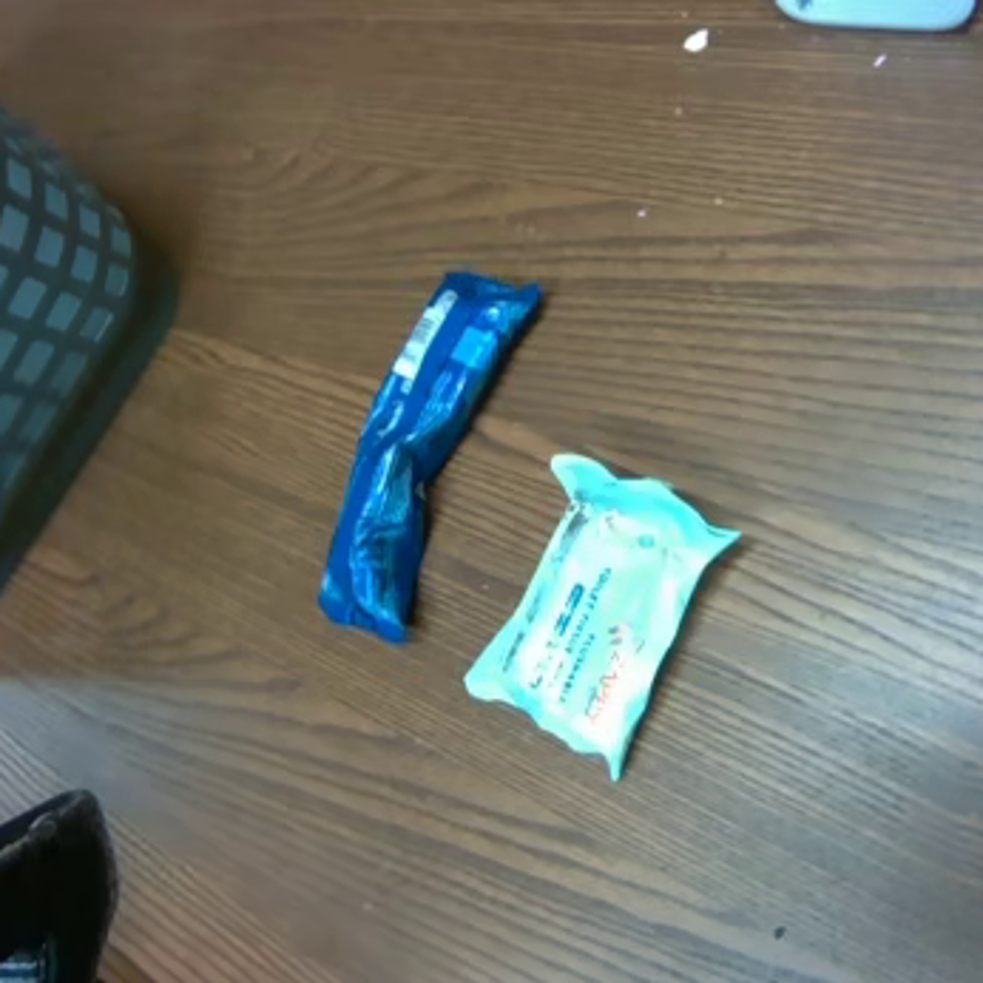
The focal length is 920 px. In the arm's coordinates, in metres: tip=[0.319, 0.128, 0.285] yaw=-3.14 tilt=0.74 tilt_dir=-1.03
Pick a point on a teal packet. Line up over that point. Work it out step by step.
Teal packet: pixel (569, 663)
Where the gripper would land: (878, 728)
Error right in the picture ≈ -0.122 m
Error up in the picture ≈ 0.025 m
Picture right, in the arm's axes = (cos(yaw), sin(yaw)) = (cos(-3.14), sin(-3.14)) = (-1.000, -0.002)
Picture up, in the arm's axes = (-sin(yaw), cos(yaw)) = (0.002, -1.000)
Move = error right × picture right + error up × picture up = -0.122 × (-1.000, -0.002) + 0.025 × (0.002, -1.000) = (0.122, -0.025) m
New position = tip + move = (0.319, 0.128) + (0.122, -0.025) = (0.441, 0.103) m
Distance to move = √(0.122² + (-0.025)²) = 0.125 m
Lined up to begin with (within 0.02 m)? 0.125 ≥ 0.02, so no
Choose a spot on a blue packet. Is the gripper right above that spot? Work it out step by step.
Blue packet: pixel (475, 316)
Where the gripper would land: (878, 728)
Error right in the picture ≈ -0.173 m
Error up in the picture ≈ 0.190 m
Picture right, in the arm's axes = (cos(yaw), sin(yaw)) = (cos(-3.14), sin(-3.14)) = (-1.000, -0.002)
Picture up, in the arm's axes = (-sin(yaw), cos(yaw)) = (0.002, -1.000)
Move = error right × picture right + error up × picture up = -0.173 × (-1.000, -0.002) + 0.190 × (0.002, -1.000) = (0.173, -0.190) m
New position = tip + move = (0.319, 0.128) + (0.173, -0.190) = (0.492, -0.062) m
Distance to move = √(0.173² + (-0.190)²) = 0.257 m
Lined up (within 0.02 m)? 0.257 ≥ 0.02, so no
